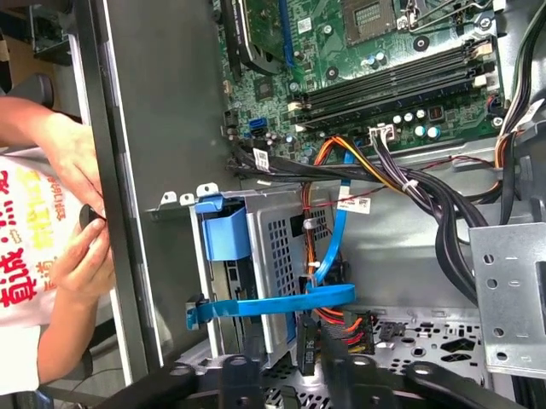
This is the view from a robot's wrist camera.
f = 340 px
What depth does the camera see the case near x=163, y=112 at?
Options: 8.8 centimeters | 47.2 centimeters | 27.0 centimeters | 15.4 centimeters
27.0 centimeters
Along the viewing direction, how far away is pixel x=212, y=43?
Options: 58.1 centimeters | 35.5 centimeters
35.5 centimeters
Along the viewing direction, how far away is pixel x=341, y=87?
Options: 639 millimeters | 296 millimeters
296 millimeters
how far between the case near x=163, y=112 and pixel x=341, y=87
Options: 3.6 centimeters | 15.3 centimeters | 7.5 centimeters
15.3 centimeters
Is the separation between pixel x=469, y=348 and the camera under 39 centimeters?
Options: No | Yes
Yes
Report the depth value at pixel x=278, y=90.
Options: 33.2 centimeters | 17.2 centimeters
33.2 centimeters
